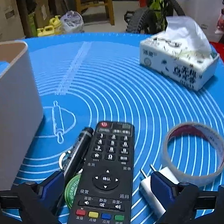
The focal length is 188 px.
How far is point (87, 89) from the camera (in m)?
0.31
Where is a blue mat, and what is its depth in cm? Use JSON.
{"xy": [110, 91], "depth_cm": 30.6}
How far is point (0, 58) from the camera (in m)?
0.23
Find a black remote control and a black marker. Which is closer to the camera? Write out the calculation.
Black remote control: pixel (108, 169), depth ≈ 17.6 cm
Black marker: pixel (77, 153), depth ≈ 20.8 cm
Compare the depths: 17.6 < 20.8
Answer: black remote control
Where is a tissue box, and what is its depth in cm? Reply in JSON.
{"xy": [178, 65], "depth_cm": 28.9}
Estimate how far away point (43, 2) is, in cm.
121.8
